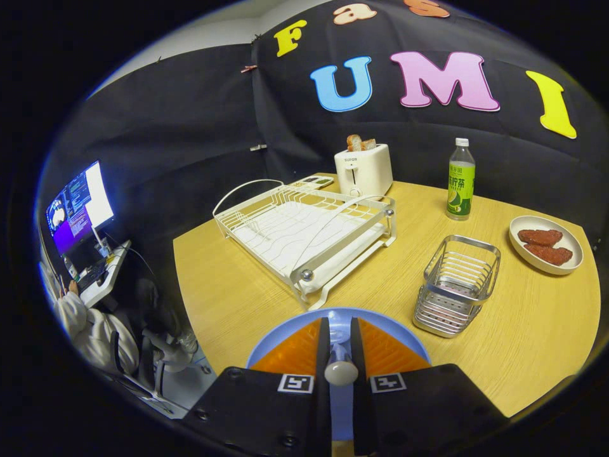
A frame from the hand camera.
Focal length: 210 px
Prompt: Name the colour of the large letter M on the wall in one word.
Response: Pink

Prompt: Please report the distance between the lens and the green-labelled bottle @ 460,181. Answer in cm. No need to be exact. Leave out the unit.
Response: 32

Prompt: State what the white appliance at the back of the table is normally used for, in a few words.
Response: Toasting bread

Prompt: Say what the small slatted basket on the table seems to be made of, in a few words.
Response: Shiny silver metal

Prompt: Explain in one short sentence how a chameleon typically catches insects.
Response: A chameleon catches insects by shooting out its long, sticky tongue.

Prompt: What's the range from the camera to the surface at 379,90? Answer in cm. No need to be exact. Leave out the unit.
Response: 55

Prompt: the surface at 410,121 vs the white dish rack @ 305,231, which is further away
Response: surface at 410,121

